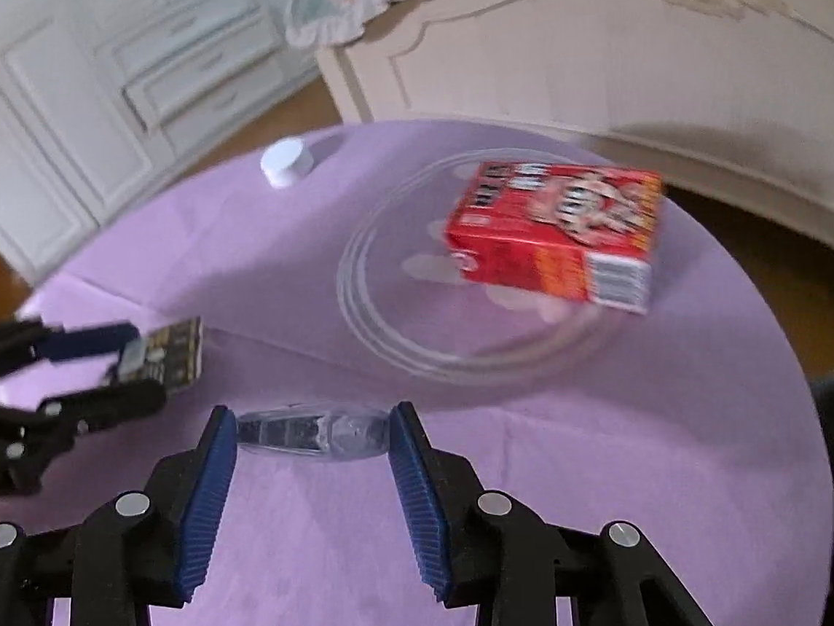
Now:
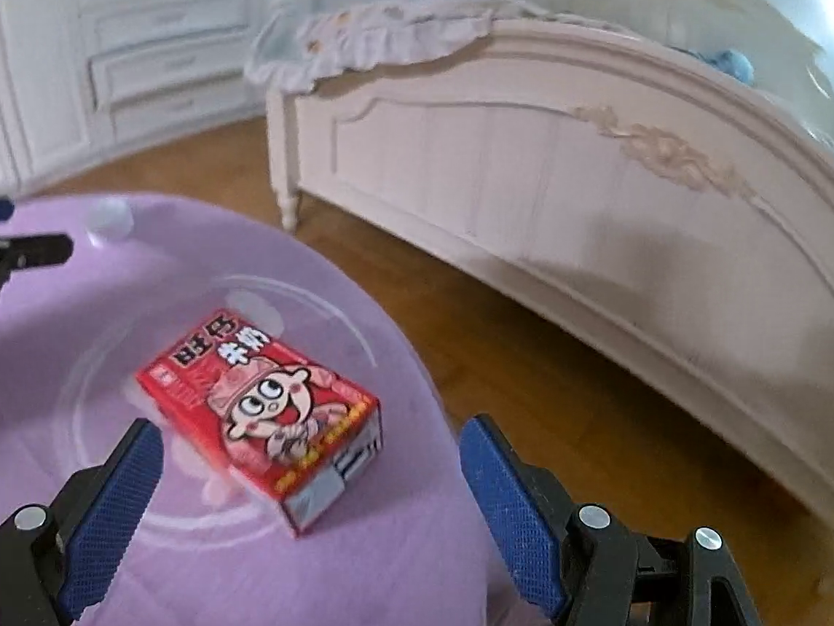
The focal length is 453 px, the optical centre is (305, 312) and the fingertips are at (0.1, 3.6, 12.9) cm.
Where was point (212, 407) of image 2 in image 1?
[541, 221]
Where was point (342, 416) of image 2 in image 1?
[645, 190]
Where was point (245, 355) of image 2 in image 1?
[539, 181]
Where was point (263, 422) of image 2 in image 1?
[594, 213]
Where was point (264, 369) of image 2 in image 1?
[562, 183]
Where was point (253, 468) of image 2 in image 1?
[614, 244]
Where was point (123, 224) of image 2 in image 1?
[305, 158]
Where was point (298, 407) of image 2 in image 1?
[610, 196]
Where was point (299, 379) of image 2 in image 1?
[594, 179]
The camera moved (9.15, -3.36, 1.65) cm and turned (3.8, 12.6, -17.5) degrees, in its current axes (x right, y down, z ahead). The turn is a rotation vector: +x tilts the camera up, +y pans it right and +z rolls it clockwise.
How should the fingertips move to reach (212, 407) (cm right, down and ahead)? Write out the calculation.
Match in image 1: (541, 221)
Lens distortion: too large to triangulate
Depth ≈ 15.3 cm
Right of the camera = (x - centre x) · depth / focal length = (212 - 305) · 15.3 / 453 = -3.1 cm
Down from the camera = (y - centre y) · depth / focal length = (407 - 312) · 15.3 / 453 = 3.2 cm
From the fingertips = (right, down, depth) - fingertips = (-3.1, 3.2, 15.3) - (0.1, 3.6, 12.9) = (-3.2, -0.4, 2.4) cm
Is that point where the fingertips would close? no
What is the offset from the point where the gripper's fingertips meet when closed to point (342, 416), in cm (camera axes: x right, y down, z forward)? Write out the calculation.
Match in image 1: (645, 190)
Lens distortion: too large to triangulate
Depth ≈ 14.1 cm
Right of the camera = (x - centre x) · depth / focal length = (342 - 305) · 14.1 / 453 = 1.2 cm
Down from the camera = (y - centre y) · depth / focal length = (416 - 312) · 14.1 / 453 = 3.2 cm
From the fingertips = (right, down, depth) - fingertips = (1.2, 3.2, 14.1) - (0.1, 3.6, 12.9) = (1.1, -0.4, 1.2) cm
Is that point where the fingertips would close? maybe
